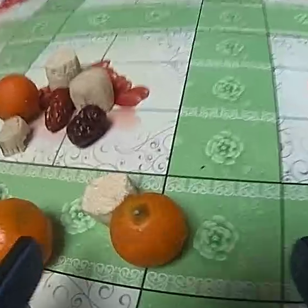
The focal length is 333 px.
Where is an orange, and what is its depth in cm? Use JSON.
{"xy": [149, 229], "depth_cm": 12.2}
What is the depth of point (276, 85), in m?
0.202
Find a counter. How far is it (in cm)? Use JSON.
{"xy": [223, 75], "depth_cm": 21.4}
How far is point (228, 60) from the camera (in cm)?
22.5
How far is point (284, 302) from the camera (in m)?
0.115
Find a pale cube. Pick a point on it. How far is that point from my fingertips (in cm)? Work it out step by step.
Where the fingertips would meet: pixel (168, 242), depth ≈ 12.9 cm
Pale cube: pixel (110, 193), depth ≈ 14.7 cm
Ahead = object depth - fingertip depth = 14.7 - 12.9 = 1.8 cm
Right of the fingertips ≈ -2.6 cm
Down from the fingertips ≈ -1.7 cm
Total distance = sqrt(ahead^2 + right^2 + down^2) = sqrt(1.8^2 + (-2.6)^2 + (-1.7)^2) = 3.6 cm
